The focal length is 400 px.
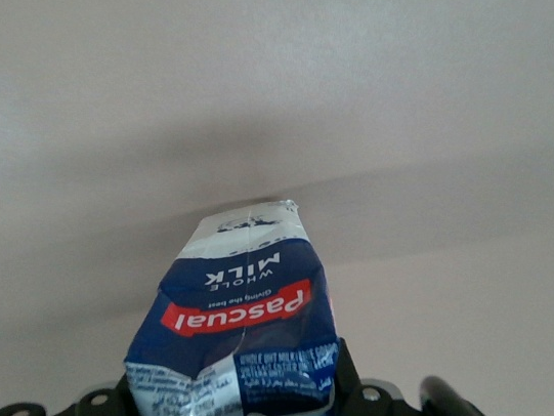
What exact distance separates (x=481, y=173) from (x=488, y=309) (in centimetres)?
13.4

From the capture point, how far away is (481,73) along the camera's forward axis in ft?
1.035

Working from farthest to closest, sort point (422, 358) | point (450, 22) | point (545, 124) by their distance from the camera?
point (422, 358), point (545, 124), point (450, 22)

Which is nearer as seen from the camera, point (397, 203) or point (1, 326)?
point (397, 203)

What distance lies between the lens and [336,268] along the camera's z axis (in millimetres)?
361

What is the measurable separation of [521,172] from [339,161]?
0.157m

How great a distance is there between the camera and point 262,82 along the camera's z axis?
1.031ft

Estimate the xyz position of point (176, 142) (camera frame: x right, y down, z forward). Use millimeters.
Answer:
(-83, -54, 327)

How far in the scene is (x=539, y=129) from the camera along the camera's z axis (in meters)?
0.329

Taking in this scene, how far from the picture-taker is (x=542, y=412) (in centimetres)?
41.2

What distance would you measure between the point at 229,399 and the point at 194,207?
9.87 inches

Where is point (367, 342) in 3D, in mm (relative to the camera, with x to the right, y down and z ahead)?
(87, 131, 384)

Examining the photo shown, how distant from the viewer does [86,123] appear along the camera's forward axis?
321 millimetres

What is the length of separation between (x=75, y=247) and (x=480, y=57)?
1.234 ft

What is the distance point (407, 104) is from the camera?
1.053 feet

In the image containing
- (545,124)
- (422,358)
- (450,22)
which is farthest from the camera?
(422,358)

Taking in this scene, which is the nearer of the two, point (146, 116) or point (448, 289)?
point (146, 116)

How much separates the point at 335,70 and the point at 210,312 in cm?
24.3

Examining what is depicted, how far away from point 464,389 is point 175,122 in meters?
0.382

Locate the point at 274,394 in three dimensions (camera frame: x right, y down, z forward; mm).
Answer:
(-1, 50, 106)

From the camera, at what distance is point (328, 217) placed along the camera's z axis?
0.347 meters

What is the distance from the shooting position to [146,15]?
0.981ft

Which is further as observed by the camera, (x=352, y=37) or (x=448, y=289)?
(x=448, y=289)
